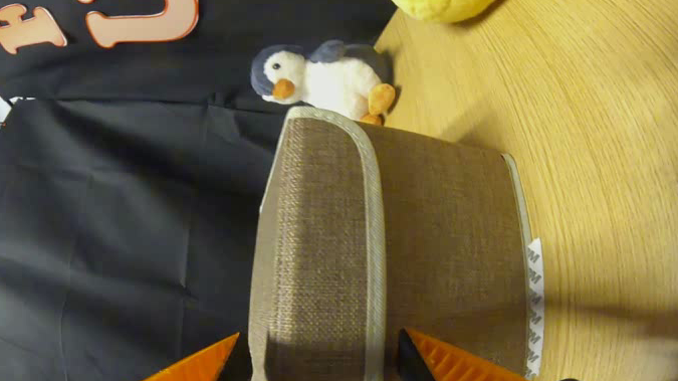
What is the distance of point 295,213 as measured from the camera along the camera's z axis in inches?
5.98

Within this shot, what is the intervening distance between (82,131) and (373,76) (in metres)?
0.99

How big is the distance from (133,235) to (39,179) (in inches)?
18.59

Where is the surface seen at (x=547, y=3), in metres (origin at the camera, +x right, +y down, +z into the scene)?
(0.181, -0.184, 0.193)

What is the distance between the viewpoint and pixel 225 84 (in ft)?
2.89

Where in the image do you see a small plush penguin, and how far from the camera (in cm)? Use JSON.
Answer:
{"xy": [326, 78], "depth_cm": 45.5}

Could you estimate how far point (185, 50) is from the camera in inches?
28.14

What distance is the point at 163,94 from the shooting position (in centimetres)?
89.5

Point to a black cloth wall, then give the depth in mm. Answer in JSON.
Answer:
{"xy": [110, 209], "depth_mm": 802}

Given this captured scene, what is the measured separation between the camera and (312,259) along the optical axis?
144 millimetres

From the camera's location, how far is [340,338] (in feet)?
0.43

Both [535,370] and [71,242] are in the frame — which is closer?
[535,370]

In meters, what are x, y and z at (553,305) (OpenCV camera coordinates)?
(0.151, 0.089, 0.181)

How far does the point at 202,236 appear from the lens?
32.92 inches

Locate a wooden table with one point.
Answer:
(633,128)

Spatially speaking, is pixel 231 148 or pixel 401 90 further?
pixel 231 148

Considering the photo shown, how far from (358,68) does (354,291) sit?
1.305 ft

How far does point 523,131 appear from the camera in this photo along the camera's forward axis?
239mm

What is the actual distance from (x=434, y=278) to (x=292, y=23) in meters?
0.68

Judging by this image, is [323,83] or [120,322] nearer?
[323,83]
